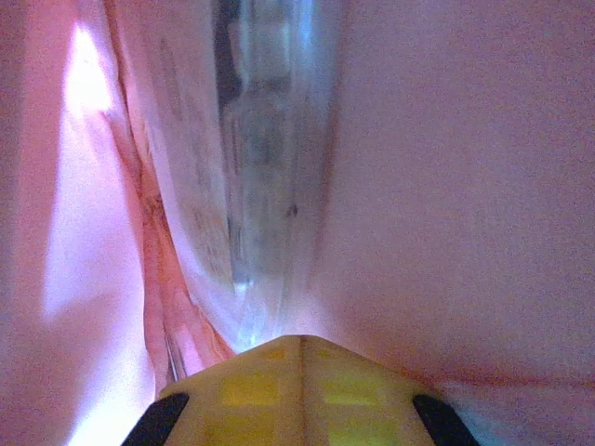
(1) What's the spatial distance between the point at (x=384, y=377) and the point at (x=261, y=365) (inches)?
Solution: 1
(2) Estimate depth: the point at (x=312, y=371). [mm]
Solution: 72
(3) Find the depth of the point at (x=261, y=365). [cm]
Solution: 7
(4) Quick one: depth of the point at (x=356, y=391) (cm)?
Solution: 7
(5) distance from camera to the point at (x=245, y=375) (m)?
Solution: 0.07
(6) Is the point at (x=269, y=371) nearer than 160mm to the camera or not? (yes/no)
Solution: yes
